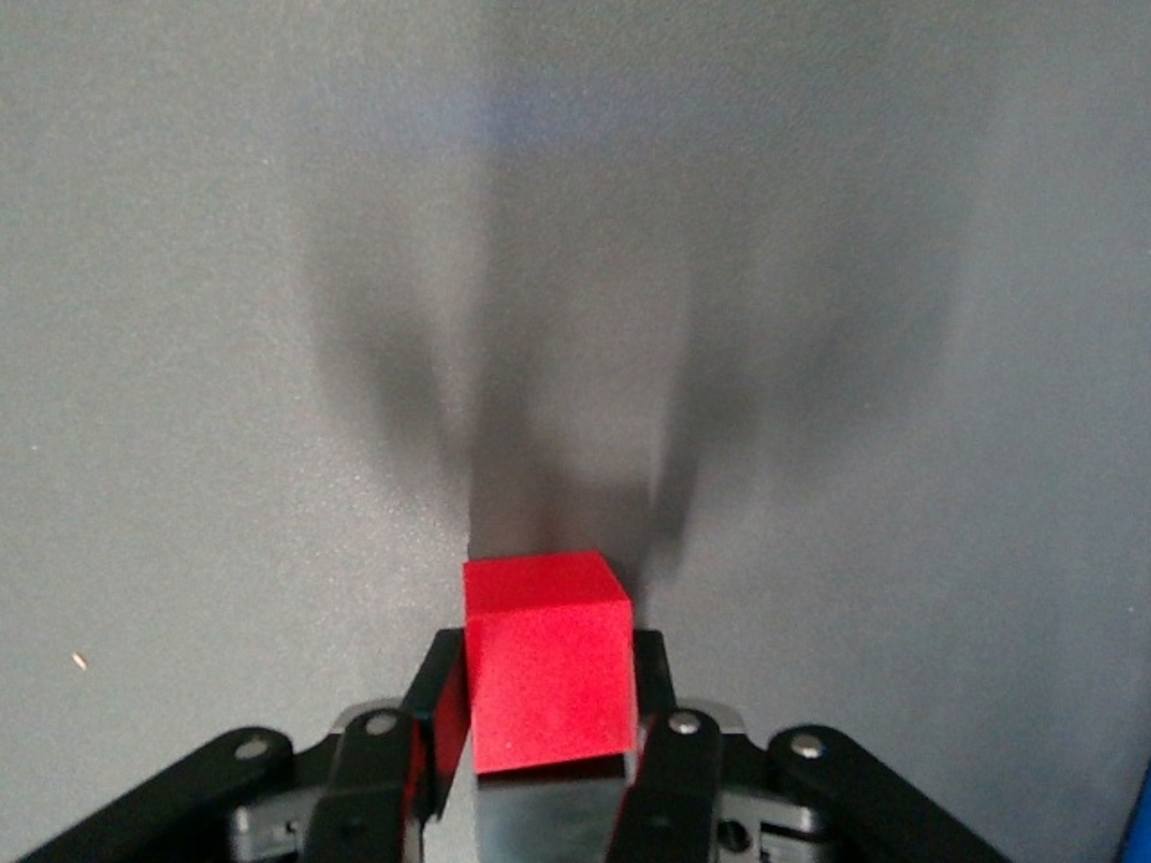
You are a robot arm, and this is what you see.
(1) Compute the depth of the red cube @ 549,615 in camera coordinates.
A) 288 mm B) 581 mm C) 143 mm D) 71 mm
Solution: C) 143 mm
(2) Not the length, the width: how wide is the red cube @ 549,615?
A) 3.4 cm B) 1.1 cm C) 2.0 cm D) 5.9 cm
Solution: A) 3.4 cm
